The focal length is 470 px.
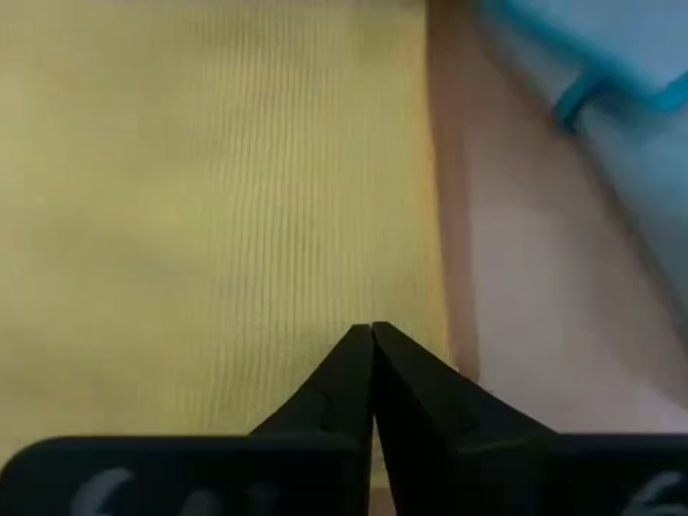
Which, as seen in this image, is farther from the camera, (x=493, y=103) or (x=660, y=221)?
(x=493, y=103)

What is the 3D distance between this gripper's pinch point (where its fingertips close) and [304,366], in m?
0.019

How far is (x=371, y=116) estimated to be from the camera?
147 mm

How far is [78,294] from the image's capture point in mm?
116

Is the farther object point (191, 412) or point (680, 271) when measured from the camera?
point (680, 271)

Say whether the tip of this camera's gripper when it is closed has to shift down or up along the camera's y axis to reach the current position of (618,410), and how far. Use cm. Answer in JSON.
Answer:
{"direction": "down", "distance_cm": 2.1}

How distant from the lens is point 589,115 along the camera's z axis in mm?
147

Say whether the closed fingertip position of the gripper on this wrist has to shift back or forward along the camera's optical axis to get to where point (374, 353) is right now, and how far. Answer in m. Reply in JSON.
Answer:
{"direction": "back", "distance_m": 0.021}

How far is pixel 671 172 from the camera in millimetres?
133

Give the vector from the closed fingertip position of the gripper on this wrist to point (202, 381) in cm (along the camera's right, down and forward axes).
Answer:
(-4.0, 1.0, 0.3)

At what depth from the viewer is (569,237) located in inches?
5.75

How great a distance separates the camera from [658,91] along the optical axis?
0.136 m

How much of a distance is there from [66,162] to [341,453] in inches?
5.07

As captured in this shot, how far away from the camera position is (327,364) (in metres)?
0.081

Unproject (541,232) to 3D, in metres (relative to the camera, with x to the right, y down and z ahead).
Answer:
(0.061, -0.008, 0.145)

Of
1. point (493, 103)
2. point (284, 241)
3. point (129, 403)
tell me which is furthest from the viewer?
point (493, 103)

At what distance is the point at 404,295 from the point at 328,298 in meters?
0.021

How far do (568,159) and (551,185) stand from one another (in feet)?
0.043

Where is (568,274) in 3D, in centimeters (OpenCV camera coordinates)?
(6.7, 0.5, 14.1)

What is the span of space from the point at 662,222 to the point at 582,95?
0.045 m

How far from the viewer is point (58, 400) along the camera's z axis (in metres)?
0.106

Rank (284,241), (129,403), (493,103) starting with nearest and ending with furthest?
(129,403), (284,241), (493,103)

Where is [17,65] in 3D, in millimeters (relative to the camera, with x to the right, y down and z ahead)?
(-99, -59, 136)

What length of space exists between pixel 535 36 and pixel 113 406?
0.543 feet

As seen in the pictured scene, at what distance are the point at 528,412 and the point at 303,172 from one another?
0.297 feet

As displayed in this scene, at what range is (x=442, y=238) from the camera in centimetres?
14.0

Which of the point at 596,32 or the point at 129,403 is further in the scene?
the point at 596,32
